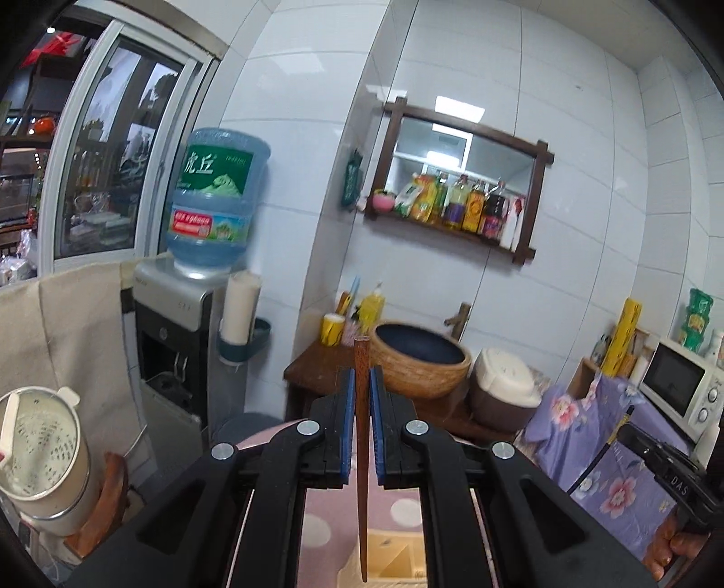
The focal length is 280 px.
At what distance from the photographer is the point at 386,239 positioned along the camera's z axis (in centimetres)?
115.8

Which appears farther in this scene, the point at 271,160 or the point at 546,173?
the point at 546,173

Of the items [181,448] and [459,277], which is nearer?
[181,448]

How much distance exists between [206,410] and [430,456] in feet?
2.868

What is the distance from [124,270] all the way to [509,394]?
121.0 centimetres

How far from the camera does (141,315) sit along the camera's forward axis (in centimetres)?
65.2

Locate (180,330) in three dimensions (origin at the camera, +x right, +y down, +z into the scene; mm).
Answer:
(-487, 71, 625)

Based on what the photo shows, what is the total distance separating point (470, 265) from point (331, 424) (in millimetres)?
1146

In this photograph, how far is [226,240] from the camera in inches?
26.45

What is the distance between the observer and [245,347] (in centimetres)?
69.9

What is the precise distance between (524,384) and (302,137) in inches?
39.57

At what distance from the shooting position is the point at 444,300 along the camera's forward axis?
1162 millimetres

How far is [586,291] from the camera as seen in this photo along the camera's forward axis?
1.008m

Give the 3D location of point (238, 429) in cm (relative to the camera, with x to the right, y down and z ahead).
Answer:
(-44.9, 45.7, 85.9)

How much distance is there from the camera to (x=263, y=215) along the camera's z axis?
2.674 feet

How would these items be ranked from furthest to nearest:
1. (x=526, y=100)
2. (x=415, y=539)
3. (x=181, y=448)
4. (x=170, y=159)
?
(x=526, y=100), (x=181, y=448), (x=170, y=159), (x=415, y=539)

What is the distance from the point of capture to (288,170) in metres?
0.769
